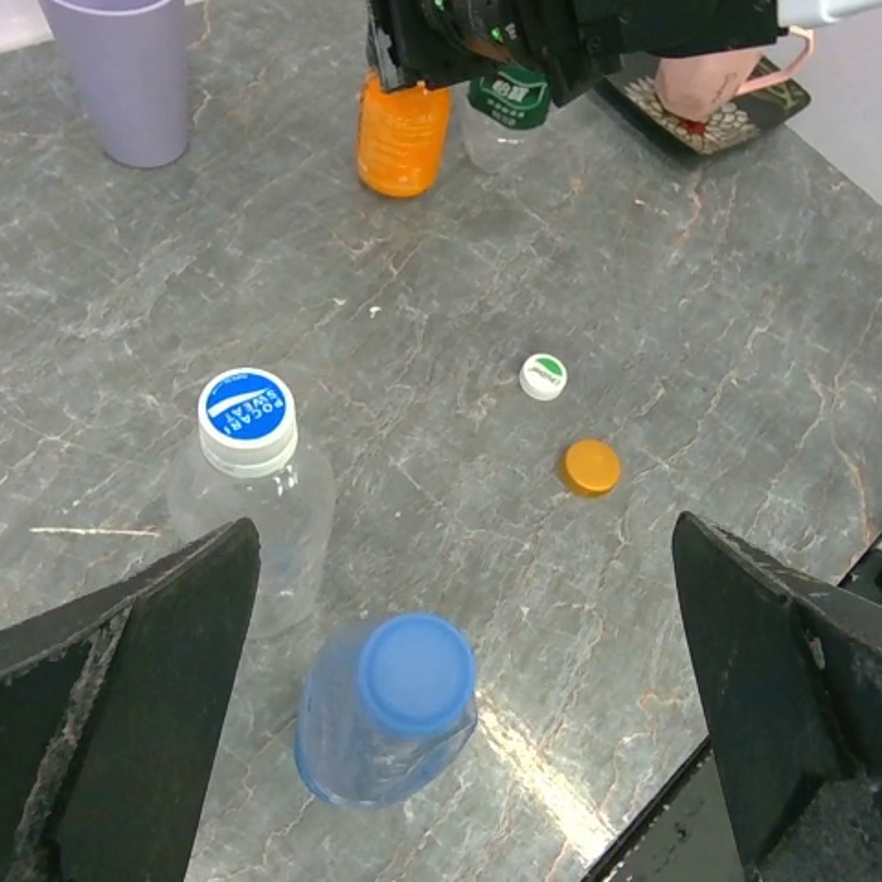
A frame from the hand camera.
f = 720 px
If the camera's view of one object were obstructed by the other after lining them up, which would be getting obstructed, the orange bottle at 403,124 or the blue plastic bottle at 386,702?
The orange bottle

In pixel coordinates where y counts downward from the top row, which of the blue plastic bottle at 386,702 or the orange bottle at 403,124 has the smaller y value?
The orange bottle

